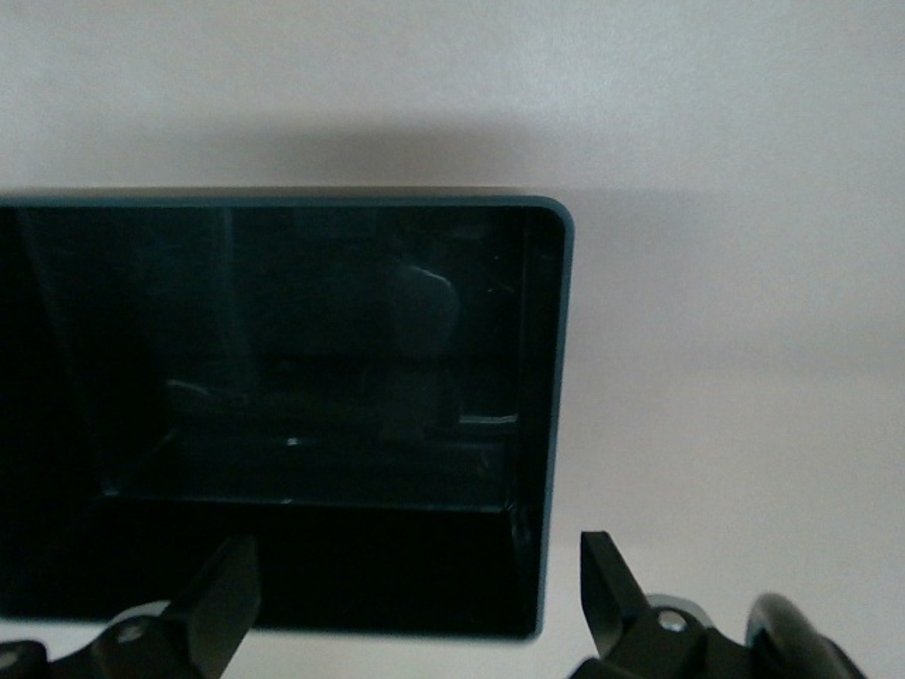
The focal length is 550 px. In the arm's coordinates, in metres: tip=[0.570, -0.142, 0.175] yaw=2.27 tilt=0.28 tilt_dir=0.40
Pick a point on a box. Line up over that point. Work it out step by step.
Box: pixel (316, 375)
Spot straight below the gripper: (460, 323)
Error right in the picture ≈ -0.097 m
Error up in the picture ≈ -0.039 m
Picture right, in the arm's axes = (cos(yaw), sin(yaw)) = (cos(2.27), sin(2.27)) = (-0.644, 0.765)
Picture up, in the arm's axes = (-sin(yaw), cos(yaw)) = (-0.765, -0.644)
Move = error right * picture right + error up * picture up = -0.097 * (-0.644, 0.765) + (-0.039) * (-0.765, -0.644) = (0.092, -0.049) m
Target = tip + move = (0.570, -0.142) + (0.092, -0.049) = (0.662, -0.191) m
Distance to move = sqrt(0.092^2 + (-0.049)^2) = 0.104 m
Lined up before the move (within 0.02 m)? 0.104 >= 0.02, so no
